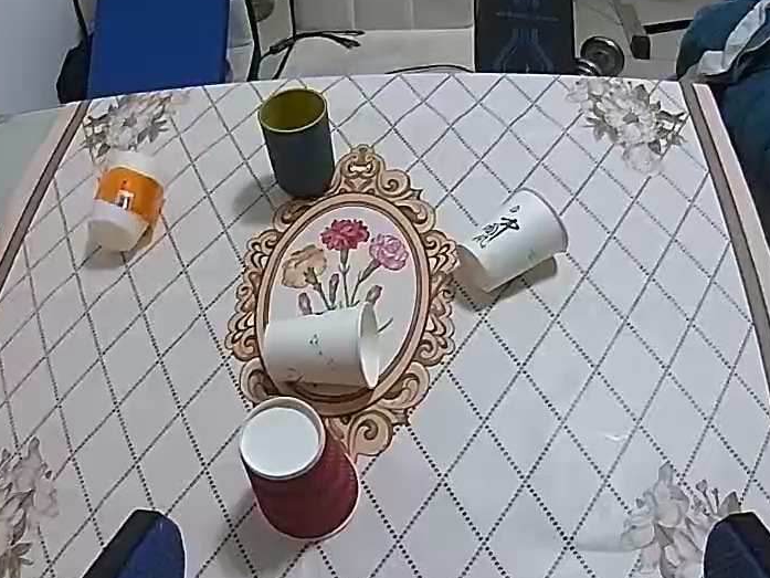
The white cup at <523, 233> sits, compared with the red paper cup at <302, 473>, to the right in the photo.
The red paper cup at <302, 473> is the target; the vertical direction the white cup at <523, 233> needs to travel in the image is down.
